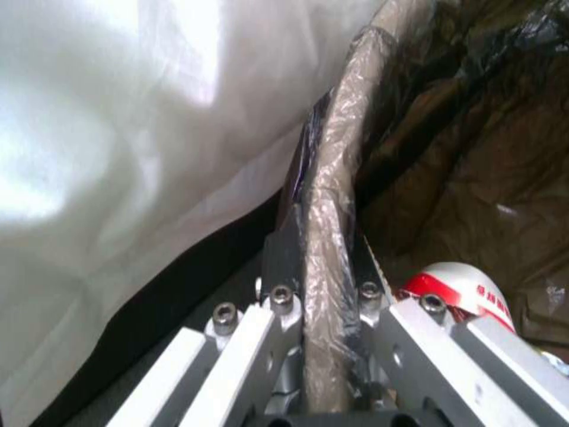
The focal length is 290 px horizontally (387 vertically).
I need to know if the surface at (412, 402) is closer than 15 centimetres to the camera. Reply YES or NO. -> YES.
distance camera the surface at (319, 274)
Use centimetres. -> 10.0 centimetres.
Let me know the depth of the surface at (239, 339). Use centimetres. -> 8.3 centimetres.
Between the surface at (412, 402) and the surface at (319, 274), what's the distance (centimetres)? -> 3.9 centimetres.
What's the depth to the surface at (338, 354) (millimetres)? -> 91 millimetres.
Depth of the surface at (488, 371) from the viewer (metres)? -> 0.076 metres.
